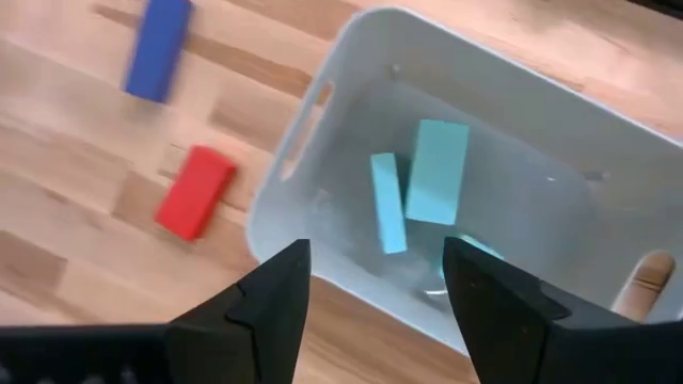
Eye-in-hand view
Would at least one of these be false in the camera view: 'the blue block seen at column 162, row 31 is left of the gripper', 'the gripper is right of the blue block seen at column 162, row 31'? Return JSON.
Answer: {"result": "no"}
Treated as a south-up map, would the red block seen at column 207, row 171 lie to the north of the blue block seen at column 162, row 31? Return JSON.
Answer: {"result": "yes"}
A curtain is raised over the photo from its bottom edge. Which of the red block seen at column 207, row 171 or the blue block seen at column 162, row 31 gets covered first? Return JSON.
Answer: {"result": "the red block"}
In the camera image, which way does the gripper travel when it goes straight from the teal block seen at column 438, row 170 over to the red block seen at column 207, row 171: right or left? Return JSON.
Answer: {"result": "left"}
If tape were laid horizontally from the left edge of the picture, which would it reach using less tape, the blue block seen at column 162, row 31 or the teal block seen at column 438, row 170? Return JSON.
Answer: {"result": "the blue block"}
